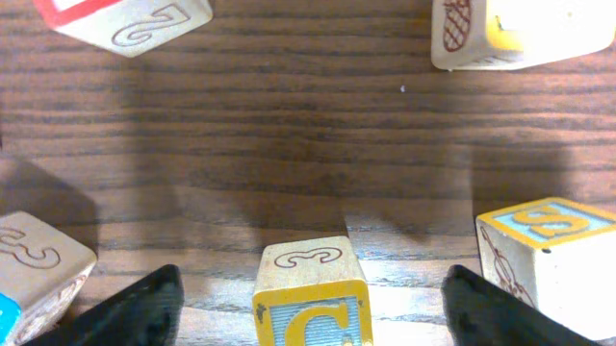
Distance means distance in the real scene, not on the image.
What's the length of the vector from pixel x=62, y=215 to pixel x=67, y=176? Answer in a sentence.
Between pixel x=62, y=215 and pixel x=67, y=176, the distance is 1.4 cm.
From where this photo was taken, how far away is pixel x=62, y=215? Answer in a sentence.
The camera is separated from pixel x=62, y=215 by 10.3 cm.
Determine whether pixel x=192, y=205 is located at a distance greater than 20 cm from the camera.
No
Determine the distance from pixel x=192, y=205 to pixel x=215, y=281. Answer in a sentence.
From pixel x=192, y=205 to pixel x=215, y=281 it is 2.8 cm.
Less than 7 cm from the camera: is that where pixel x=358, y=185 is?
No
Say how far pixel x=341, y=240 is from pixel x=358, y=185. Answer in a sentence.
The straight-line distance between pixel x=341, y=240 and pixel x=358, y=185 is 1.9 cm.
How far away from the viewer does pixel x=215, y=281 sit? Answer in a sentence.
From the lens, pixel x=215, y=281 is about 10.9 cm away.
Guess how far pixel x=341, y=240 is from the lens. Answer in a sentence.
Pixel x=341, y=240 sits 10.3 cm from the camera.
